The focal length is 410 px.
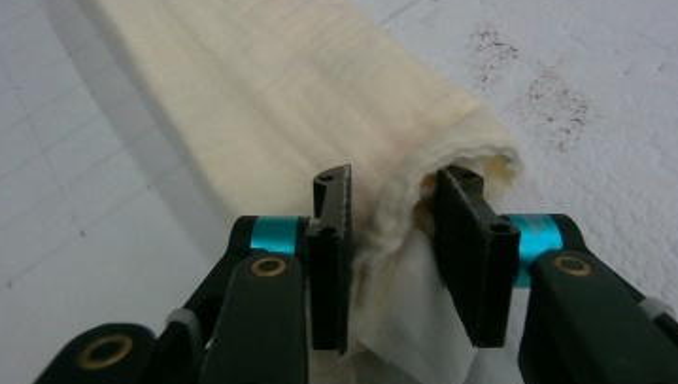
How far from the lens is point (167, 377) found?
0.179ft

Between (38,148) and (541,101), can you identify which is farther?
(38,148)

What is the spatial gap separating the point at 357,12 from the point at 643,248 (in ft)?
0.39

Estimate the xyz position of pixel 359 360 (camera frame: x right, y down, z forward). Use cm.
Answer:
(0.5, 3.6, 8.9)

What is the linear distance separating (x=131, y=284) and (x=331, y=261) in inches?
3.04

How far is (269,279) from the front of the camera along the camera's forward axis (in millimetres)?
65

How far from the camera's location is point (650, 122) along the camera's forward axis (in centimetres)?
11.6

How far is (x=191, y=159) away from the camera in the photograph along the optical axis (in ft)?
0.45

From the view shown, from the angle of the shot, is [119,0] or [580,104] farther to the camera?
[119,0]

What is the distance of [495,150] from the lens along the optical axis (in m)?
0.10

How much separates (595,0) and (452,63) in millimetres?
57

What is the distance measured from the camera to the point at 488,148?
10.0 centimetres

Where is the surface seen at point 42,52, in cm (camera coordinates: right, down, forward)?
(-12.3, -5.8, 17.1)

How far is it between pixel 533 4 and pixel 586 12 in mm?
18

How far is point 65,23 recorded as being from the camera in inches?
6.95

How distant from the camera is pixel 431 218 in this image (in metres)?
0.10

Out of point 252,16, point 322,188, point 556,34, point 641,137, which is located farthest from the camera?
point 252,16
